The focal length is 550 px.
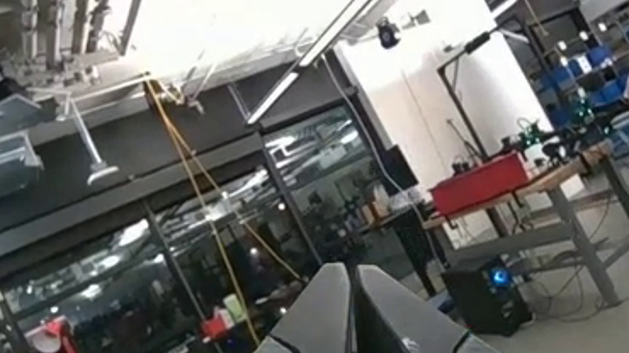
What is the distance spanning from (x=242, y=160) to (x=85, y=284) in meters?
1.676

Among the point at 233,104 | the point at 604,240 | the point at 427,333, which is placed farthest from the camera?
the point at 233,104

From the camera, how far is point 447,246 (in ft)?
14.255

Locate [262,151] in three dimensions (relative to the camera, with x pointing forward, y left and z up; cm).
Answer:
(505.0, 47.4, 22.2)

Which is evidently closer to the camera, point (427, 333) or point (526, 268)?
point (427, 333)

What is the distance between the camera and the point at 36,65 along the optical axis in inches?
139.12

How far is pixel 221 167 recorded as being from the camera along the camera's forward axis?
4952mm

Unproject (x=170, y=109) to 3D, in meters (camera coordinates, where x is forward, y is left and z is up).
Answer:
(5.030, 1.304, 0.607)

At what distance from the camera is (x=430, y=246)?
4526 mm

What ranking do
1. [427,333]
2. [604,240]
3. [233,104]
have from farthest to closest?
[233,104] > [604,240] > [427,333]

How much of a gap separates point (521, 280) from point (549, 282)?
22.0 cm

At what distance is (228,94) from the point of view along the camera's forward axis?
5154 mm

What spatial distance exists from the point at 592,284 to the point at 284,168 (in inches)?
104.05

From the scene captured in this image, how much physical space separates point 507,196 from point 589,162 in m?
0.607

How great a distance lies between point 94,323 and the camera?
4423 millimetres

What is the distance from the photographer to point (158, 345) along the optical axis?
4.454 m

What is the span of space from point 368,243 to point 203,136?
5.786 feet

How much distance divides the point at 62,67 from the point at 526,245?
3.232 m

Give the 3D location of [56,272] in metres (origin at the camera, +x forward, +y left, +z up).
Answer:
(4.483, 2.109, -0.786)

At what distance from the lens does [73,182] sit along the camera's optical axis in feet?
15.419

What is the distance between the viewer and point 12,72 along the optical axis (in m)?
3.431

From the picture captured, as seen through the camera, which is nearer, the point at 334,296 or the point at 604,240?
the point at 334,296

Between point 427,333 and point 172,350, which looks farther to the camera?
point 172,350
